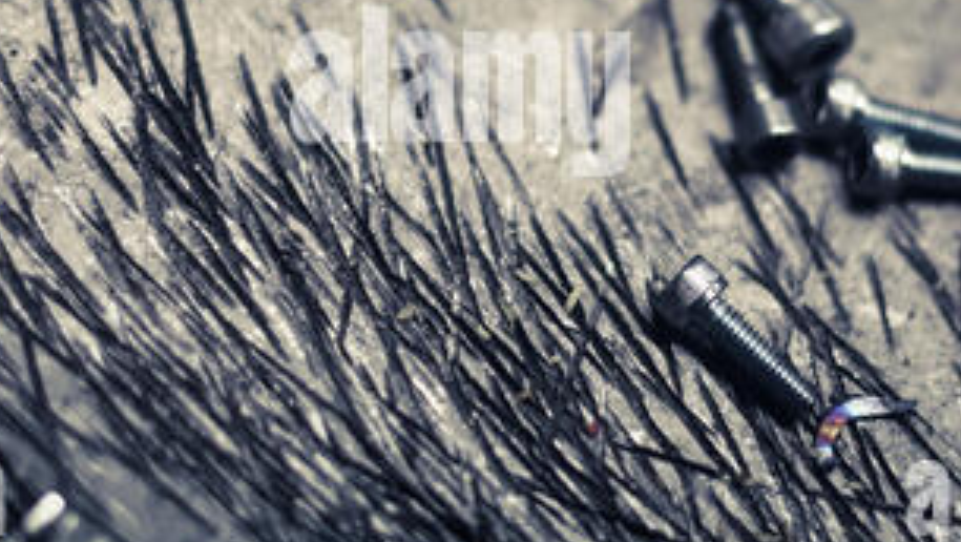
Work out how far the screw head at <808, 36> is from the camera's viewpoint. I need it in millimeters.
about 139 mm
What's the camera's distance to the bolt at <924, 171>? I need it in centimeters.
about 13.8 cm
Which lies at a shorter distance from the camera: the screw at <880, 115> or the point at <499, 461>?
the point at <499, 461>
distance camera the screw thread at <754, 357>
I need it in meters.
about 0.122 m
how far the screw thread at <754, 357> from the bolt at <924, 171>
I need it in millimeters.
about 34 mm
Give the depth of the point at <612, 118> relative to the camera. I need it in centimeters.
about 14.0 cm
